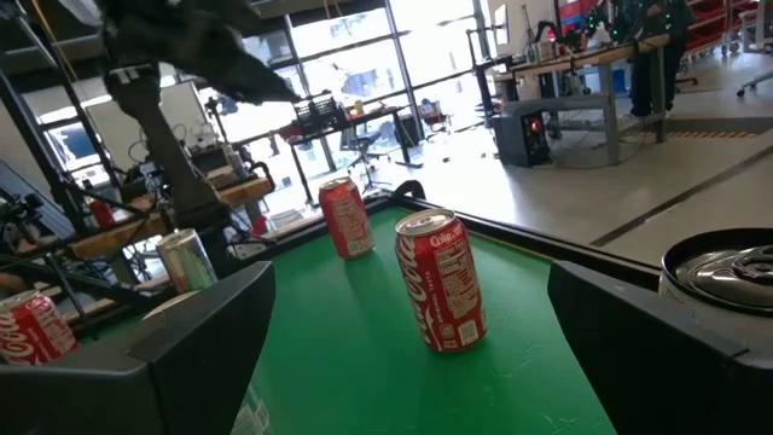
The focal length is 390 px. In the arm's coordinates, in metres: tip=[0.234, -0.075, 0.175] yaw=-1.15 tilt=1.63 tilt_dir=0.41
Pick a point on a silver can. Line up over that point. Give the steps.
Silver can: pixel (187, 259)
Where the gripper would land: below the picture
Offset right in the picture: about -0.271 m
Offset up in the picture: about 0.319 m
Picture right, in the arm's axes = (cos(yaw), sin(yaw)) = (cos(-1.15), sin(-1.15)) = (0.408, -0.913)
Picture up, in the arm's axes = (-sin(yaw), cos(yaw)) = (0.913, 0.408)
Move = offset right * picture right + offset up * picture up = -0.271 * (0.408, -0.913) + 0.319 * (0.913, 0.408) = (0.181, 0.378) m
Goal = tip + move = (0.234, -0.075) + (0.181, 0.378) = (0.415, 0.303) m
Distance to move = sqrt(0.181^2 + 0.378^2) = 0.419 m
Lined up before the move (within 0.02 m)? 0.419 >= 0.02, so no
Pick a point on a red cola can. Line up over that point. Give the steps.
Red cola can: pixel (443, 280)
Where the gripper would land: below the picture
Offset right in the picture: about 0.009 m
Offset up in the picture: about 0.186 m
Picture right, in the arm's axes = (cos(yaw), sin(yaw)) = (cos(-1.15), sin(-1.15)) = (0.408, -0.913)
Picture up, in the arm's axes = (-sin(yaw), cos(yaw)) = (0.913, 0.408)
Move = offset right * picture right + offset up * picture up = 0.009 * (0.408, -0.913) + 0.186 * (0.913, 0.408) = (0.173, 0.068) m
Goal = tip + move = (0.234, -0.075) + (0.173, 0.068) = (0.407, -0.007) m
Distance to move = sqrt(0.173^2 + 0.068^2) = 0.186 m
Lined up before the move (within 0.02 m)? 0.186 >= 0.02, so no
